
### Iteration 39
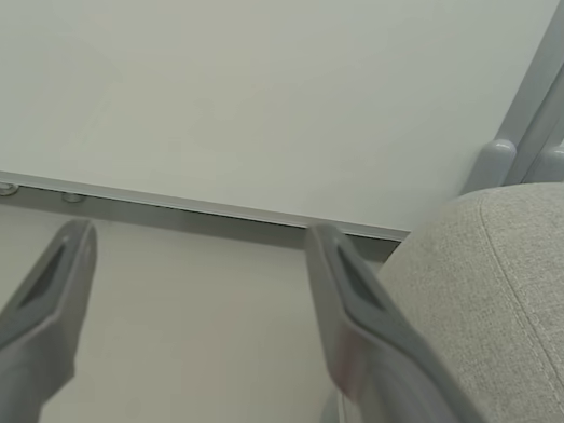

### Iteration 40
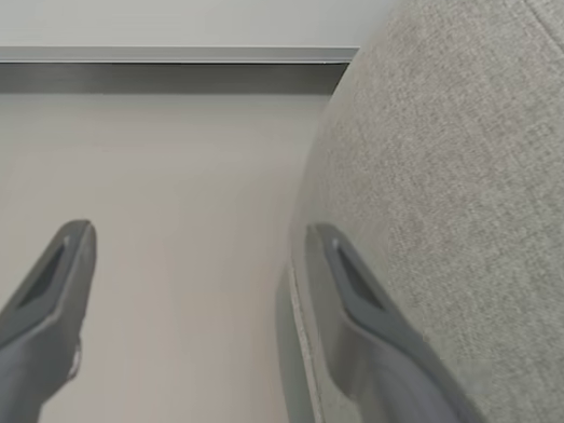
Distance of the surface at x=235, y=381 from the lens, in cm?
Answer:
It's about 41.8cm away.
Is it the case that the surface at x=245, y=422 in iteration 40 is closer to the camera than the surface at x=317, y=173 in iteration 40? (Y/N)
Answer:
N
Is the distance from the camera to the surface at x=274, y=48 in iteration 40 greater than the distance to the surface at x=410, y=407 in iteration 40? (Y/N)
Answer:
Y
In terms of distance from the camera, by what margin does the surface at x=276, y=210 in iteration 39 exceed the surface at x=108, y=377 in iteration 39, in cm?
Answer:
The surface at x=276, y=210 in iteration 39 is 15.9cm farther back.
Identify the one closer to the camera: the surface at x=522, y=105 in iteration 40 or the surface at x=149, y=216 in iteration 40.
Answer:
The closer one is the surface at x=522, y=105 in iteration 40.
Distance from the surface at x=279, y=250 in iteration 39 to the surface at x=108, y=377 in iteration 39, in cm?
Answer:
The distance is about 31.6cm.
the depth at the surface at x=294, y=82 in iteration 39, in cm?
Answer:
Looks like 62.3cm.
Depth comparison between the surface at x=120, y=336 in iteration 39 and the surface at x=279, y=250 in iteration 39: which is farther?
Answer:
I think the surface at x=279, y=250 in iteration 39.
